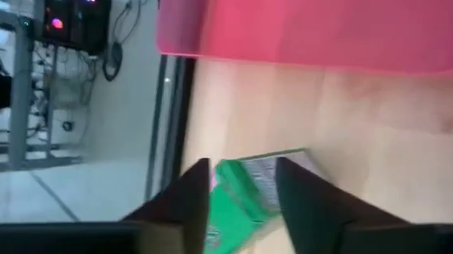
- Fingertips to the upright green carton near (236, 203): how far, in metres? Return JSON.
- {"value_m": 0.04}
